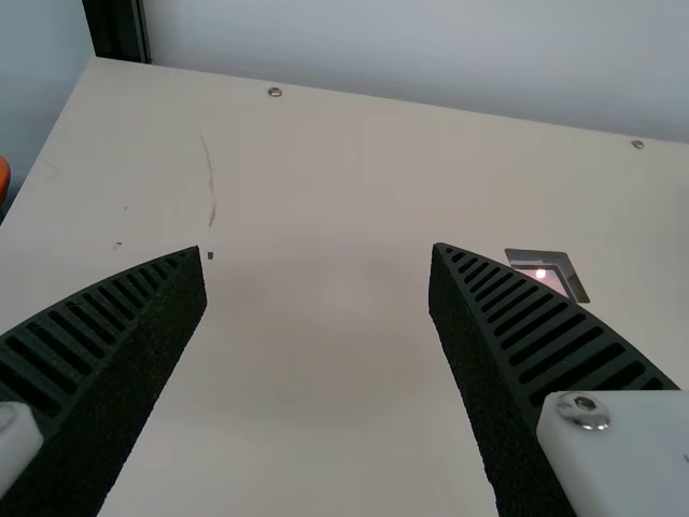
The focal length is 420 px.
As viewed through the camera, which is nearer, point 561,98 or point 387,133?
point 387,133

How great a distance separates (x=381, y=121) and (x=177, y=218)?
8.90 inches

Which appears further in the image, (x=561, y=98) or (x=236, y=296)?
(x=561, y=98)

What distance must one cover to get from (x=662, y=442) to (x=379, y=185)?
1.013 feet

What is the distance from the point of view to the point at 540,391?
0.08m

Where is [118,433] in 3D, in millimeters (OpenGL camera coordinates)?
(-48, -38, -88)

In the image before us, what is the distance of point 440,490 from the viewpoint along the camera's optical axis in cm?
22.1

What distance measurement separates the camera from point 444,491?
0.22 meters

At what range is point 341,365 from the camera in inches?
9.93

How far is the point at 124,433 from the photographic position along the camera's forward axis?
90mm

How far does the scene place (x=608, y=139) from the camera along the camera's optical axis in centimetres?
49.2

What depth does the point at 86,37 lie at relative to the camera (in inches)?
16.49

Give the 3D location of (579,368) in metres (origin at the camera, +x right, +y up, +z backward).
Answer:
(0.045, -0.022, -0.080)

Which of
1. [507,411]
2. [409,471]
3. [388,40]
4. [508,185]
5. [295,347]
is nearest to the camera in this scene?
[507,411]

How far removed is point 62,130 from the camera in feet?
1.05

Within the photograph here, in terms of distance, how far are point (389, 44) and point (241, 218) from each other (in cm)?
26.6

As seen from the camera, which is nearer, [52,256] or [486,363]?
[486,363]

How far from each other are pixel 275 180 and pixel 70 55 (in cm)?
28.9

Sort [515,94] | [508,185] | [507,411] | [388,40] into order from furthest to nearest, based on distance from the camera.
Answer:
[515,94]
[388,40]
[508,185]
[507,411]

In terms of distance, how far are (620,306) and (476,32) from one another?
0.30 metres

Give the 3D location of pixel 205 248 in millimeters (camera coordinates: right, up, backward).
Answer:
(-94, 2, -282)

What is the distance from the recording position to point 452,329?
0.376 feet

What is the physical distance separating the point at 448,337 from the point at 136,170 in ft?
0.92
